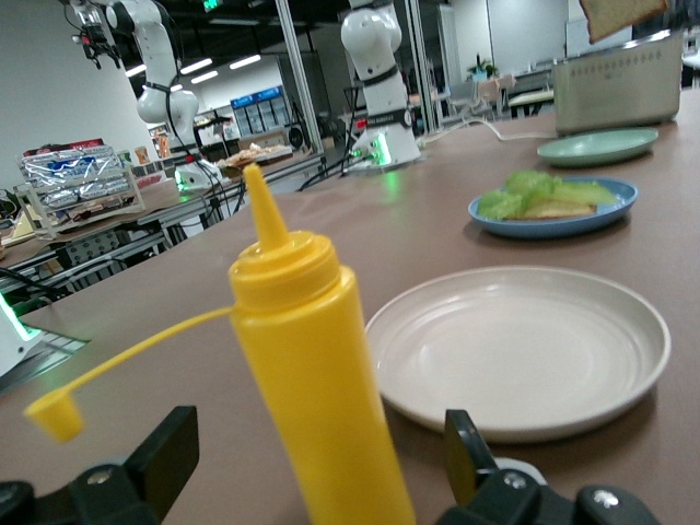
whether pixel [222, 482] is farther from the viewer than the upright yellow mustard bottle at [312, 378]
A) Yes
B) No

A) Yes

Depth to pixel [249, 231], please.
A) 1321 millimetres
B) 831 millimetres

B) 831 millimetres

Guess how far pixel [72, 270] is from the lens.
A) 618 millimetres
B) 2798 millimetres
C) 291 millimetres
D) 1316 millimetres

D) 1316 millimetres

